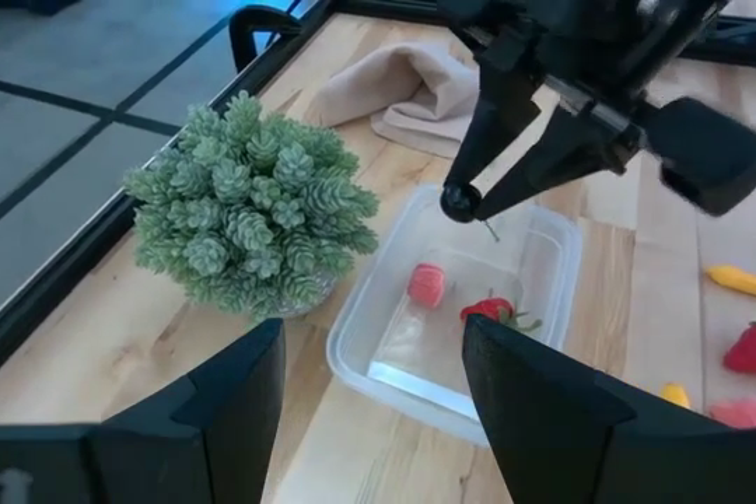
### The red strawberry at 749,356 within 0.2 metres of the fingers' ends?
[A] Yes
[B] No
B

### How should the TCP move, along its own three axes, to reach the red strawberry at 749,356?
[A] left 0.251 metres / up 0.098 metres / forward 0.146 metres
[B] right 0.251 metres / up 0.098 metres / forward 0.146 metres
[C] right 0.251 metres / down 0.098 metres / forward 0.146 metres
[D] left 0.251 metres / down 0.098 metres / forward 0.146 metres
C

